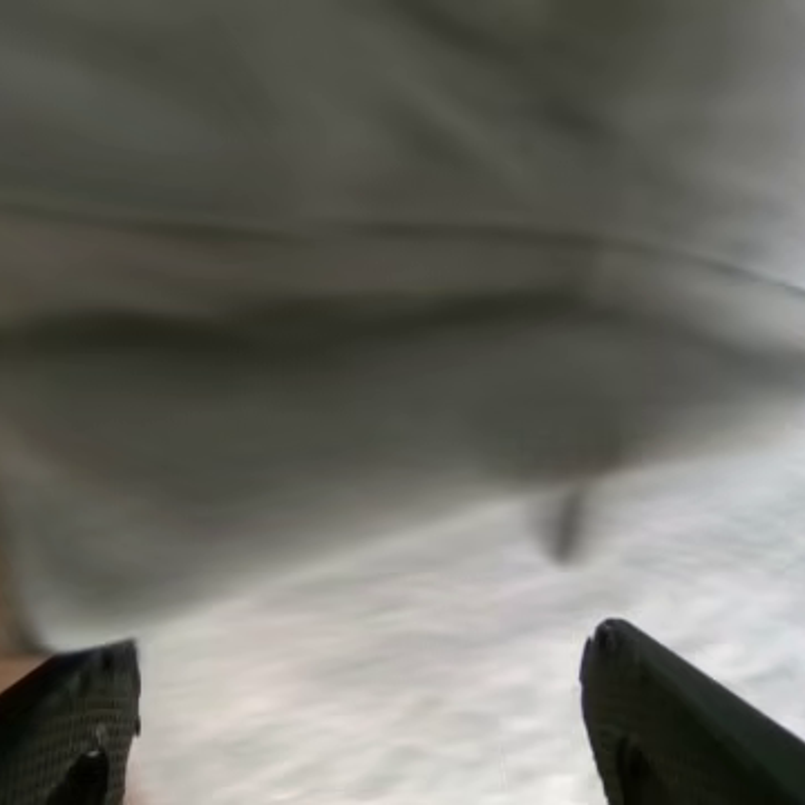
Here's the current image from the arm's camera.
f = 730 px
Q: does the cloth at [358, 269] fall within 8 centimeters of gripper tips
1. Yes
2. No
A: 1
